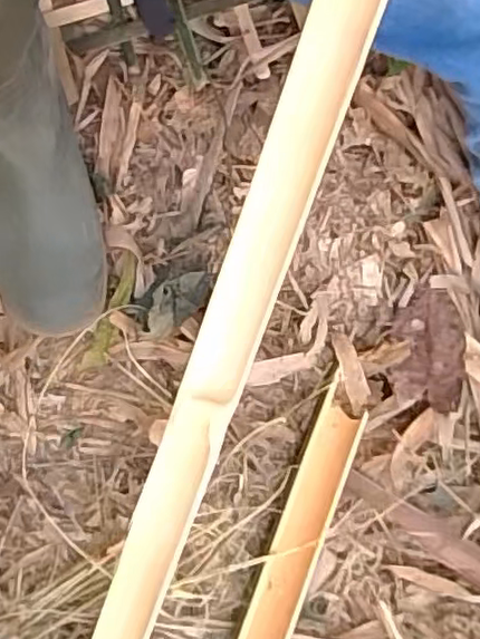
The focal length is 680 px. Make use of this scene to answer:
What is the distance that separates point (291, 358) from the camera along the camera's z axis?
571 millimetres

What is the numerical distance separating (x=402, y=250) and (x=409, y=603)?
30.4cm

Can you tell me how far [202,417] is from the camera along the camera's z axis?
0.442 meters

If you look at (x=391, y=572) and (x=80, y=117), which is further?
(x=391, y=572)

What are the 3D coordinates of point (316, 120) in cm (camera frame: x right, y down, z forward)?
(4.3, -11.7, 40.3)

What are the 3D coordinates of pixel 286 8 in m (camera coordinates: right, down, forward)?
(0.037, -0.263, 0.569)

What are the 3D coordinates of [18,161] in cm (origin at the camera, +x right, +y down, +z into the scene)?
(-15.7, -11.2, 45.9)

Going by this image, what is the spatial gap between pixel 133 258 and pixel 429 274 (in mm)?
252

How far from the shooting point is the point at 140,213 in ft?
1.802

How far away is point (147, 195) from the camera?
54.9 cm

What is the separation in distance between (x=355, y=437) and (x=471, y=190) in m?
0.230

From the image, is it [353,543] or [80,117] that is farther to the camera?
[353,543]

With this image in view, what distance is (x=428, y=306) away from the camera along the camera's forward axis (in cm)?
60.6

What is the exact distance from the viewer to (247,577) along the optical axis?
0.595 meters

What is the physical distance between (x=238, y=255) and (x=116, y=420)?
0.218m

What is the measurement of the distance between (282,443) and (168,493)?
0.576 ft

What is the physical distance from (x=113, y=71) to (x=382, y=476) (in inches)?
16.20

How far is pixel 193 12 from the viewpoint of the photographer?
21.73 inches

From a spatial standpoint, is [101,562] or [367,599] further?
[367,599]

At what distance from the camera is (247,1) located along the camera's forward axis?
55.9cm

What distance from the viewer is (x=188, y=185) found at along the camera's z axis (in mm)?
544
